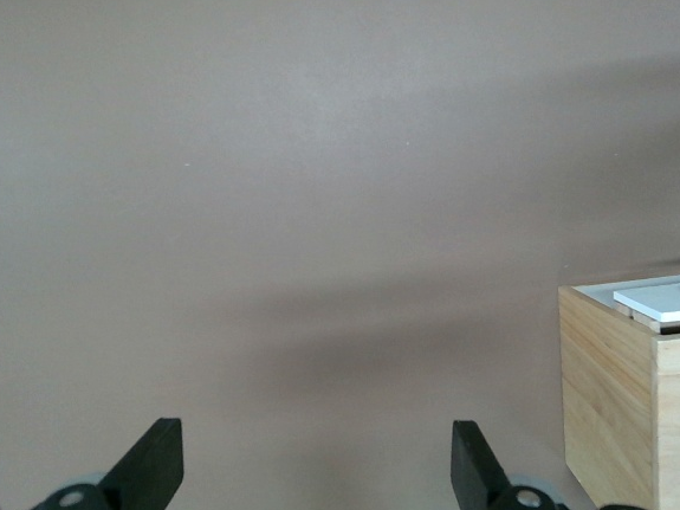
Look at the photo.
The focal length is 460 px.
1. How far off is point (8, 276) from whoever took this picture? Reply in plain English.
The camera is 0.604 meters from point (8, 276).
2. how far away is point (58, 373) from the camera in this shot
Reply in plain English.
It's about 0.621 meters away.
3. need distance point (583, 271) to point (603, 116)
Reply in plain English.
Just about 0.192 meters.
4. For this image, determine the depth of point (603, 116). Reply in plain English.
About 0.547 meters from the camera.
